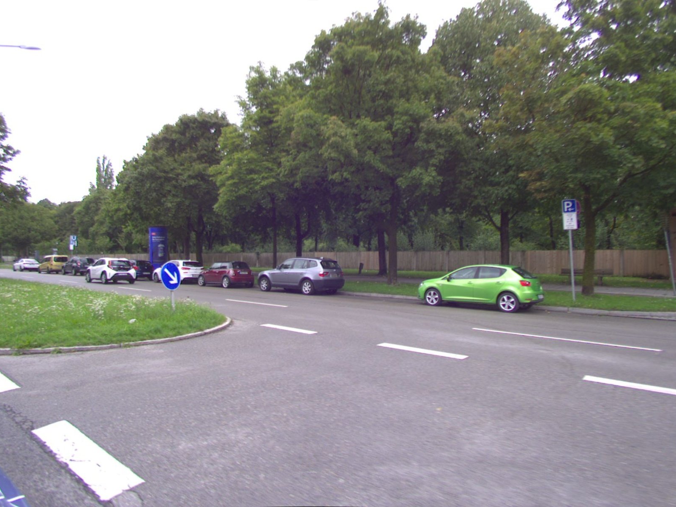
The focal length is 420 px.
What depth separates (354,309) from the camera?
41.5ft

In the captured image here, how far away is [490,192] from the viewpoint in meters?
19.2

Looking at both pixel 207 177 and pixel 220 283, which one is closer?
pixel 220 283

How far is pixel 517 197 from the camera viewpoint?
725 inches

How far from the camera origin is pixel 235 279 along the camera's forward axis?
71.4 feet

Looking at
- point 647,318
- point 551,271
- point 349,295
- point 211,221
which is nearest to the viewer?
point 647,318

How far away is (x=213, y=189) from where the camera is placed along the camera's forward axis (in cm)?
2748

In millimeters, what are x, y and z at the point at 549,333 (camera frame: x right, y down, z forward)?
(4331, 1597, 8899)

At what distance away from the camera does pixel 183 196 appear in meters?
26.5

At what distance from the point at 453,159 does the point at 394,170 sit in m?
2.68

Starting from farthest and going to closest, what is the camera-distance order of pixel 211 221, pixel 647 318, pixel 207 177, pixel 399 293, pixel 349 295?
1. pixel 211 221
2. pixel 207 177
3. pixel 349 295
4. pixel 399 293
5. pixel 647 318

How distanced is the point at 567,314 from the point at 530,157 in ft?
19.5

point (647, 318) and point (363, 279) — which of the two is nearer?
point (647, 318)

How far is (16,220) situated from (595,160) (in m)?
93.0

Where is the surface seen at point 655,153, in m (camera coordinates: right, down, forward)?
(10.87, -3.36, 15.09)

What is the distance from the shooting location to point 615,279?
24.2 m

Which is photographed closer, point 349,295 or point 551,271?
point 349,295

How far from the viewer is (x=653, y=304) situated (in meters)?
13.3

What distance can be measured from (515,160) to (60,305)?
17.9 metres

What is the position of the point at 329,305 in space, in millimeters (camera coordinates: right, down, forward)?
(-307, 1686, 14091)

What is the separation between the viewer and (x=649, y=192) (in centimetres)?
1372

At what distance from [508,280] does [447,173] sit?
10137 mm

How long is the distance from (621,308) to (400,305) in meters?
6.52
